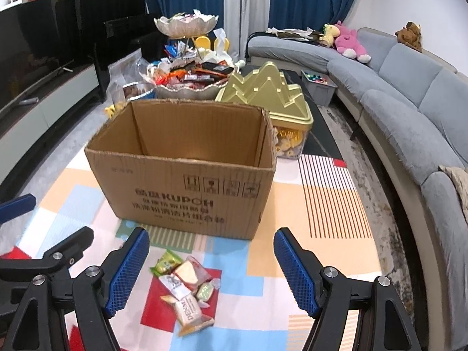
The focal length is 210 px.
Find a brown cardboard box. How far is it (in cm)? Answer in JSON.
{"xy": [185, 165], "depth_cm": 20.7}
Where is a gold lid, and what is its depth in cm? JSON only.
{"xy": [266, 89], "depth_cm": 36.0}
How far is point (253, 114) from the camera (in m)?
0.307
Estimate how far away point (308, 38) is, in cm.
159.2
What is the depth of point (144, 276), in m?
0.263
